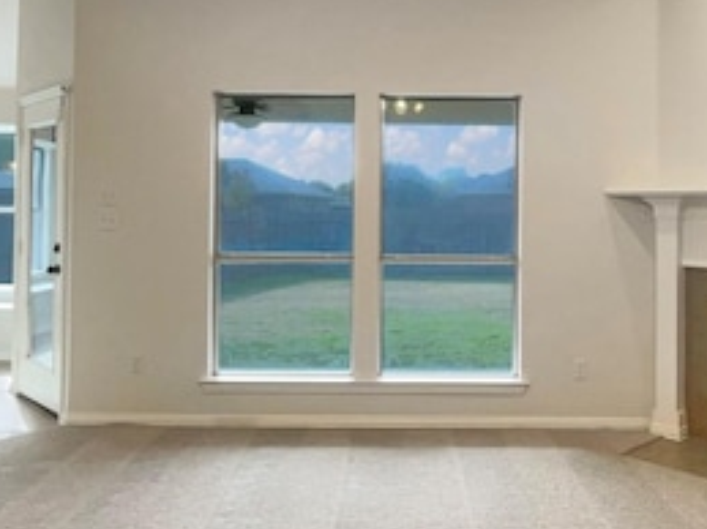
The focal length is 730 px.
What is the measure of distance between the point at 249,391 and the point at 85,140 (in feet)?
5.92

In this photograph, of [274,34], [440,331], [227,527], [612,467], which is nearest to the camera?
[227,527]

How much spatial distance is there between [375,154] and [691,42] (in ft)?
6.47

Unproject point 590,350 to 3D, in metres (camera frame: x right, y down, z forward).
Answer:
(1.44, 0.50, 4.29)

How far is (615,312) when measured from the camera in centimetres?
427

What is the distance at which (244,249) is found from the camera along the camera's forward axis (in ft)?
15.1

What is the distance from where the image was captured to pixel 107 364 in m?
4.61

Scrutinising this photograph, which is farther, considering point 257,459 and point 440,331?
point 440,331

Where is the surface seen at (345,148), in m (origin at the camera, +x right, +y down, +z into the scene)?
(-0.03, -0.74, 4.50)

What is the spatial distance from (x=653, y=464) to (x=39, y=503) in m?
2.91

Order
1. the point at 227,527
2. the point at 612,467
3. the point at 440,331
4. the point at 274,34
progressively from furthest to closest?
the point at 440,331 → the point at 274,34 → the point at 612,467 → the point at 227,527

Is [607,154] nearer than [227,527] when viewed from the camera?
No

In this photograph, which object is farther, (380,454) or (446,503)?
(380,454)

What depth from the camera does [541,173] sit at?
4.25 m

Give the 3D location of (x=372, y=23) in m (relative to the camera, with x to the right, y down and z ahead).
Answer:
(0.13, -1.47, 4.29)

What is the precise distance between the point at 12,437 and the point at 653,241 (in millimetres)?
3891

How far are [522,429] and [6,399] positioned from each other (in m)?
3.56

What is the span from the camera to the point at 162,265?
4.53m

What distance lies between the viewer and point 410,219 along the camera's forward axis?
4499mm

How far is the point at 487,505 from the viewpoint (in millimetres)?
3237

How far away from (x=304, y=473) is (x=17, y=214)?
9.85 ft

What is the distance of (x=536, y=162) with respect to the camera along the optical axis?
4252mm

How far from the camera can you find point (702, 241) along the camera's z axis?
13.1 feet
